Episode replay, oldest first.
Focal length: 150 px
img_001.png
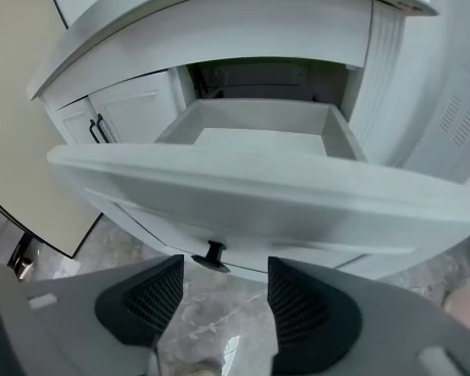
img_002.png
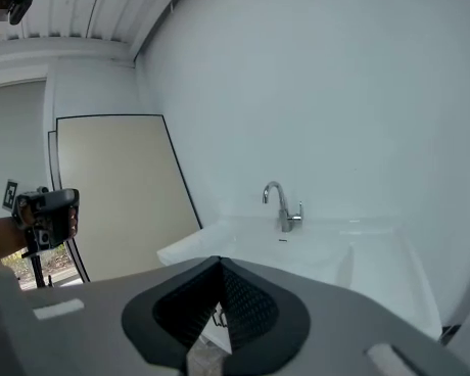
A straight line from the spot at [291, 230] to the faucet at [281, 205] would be 14 centimeters long.
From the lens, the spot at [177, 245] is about 78 centimeters away.
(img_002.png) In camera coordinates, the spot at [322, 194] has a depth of 66 centimeters.
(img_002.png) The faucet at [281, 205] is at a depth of 72 centimeters.
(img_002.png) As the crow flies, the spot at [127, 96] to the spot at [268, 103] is 162 centimeters.
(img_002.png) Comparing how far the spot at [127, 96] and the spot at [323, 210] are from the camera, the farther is the spot at [127, 96].
